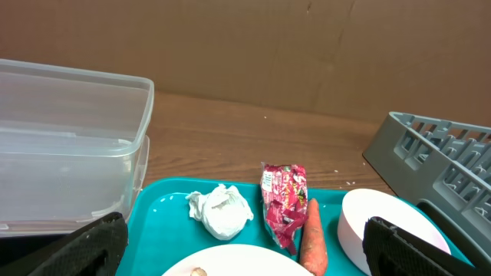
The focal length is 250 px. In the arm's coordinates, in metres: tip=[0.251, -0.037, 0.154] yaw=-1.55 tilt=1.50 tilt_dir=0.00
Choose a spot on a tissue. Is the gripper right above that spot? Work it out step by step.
Tissue: pixel (221, 212)
Going straight down, the gripper lands: below the picture
Error right in the picture ≈ 0.005 m
Error up in the picture ≈ 0.134 m
Picture right, in the arm's axes = (cos(yaw), sin(yaw)) = (cos(-1.55), sin(-1.55)) = (0.021, -1.000)
Picture up, in the arm's axes = (-sin(yaw), cos(yaw)) = (1.000, 0.021)
Move = error right · picture right + error up · picture up = 0.005 · (0.021, -1.000) + 0.134 · (1.000, 0.021) = (0.134, -0.002) m
Goal = tip + move = (0.251, -0.037) + (0.134, -0.002) = (0.385, -0.039) m
Distance to move = √(0.134² + (-0.002)²) = 0.134 m
Lined up (within 0.02 m)? 0.134 ≥ 0.02, so no
